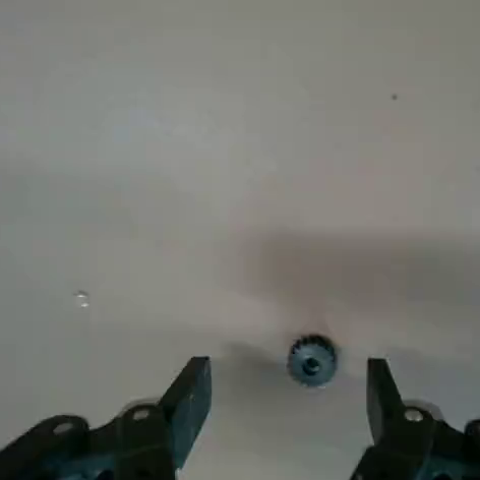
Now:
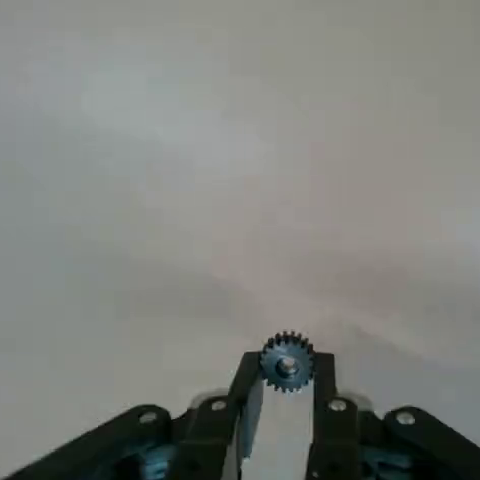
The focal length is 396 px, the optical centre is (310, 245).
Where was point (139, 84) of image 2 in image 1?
[399, 10]
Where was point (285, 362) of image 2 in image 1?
moved
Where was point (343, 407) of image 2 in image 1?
on the gripper
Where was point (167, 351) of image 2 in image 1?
[475, 364]
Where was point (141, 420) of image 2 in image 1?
on the gripper
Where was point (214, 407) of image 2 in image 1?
on the gripper
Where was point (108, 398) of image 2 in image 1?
hidden
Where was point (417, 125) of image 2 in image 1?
out of view
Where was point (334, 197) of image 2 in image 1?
out of view
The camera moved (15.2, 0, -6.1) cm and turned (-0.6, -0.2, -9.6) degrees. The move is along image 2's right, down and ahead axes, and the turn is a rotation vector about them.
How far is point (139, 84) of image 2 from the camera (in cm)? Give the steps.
Same point in image 1: (399, 10)
Lens distortion: small
Without the rotation = (399, 10) rotated by (0.6, 0.2, 9.6) degrees = (440, 23)
Parallax in x = 440 − 139 = 301 px
Pixels from centre = 440 − 310 = 130 px
Depth = (focal length × move right − pixels from centre × move ahead) / parallax = (396 × 15.2 − 130 × (-6.1)) / 301 = (6019.2 − (-793)) / 301 = 6812.2 / 301 = 22.6 cm
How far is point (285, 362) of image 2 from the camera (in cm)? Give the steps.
Same point in image 1: it moved, so can't triangulate
Depth ≈ 14.7 cm
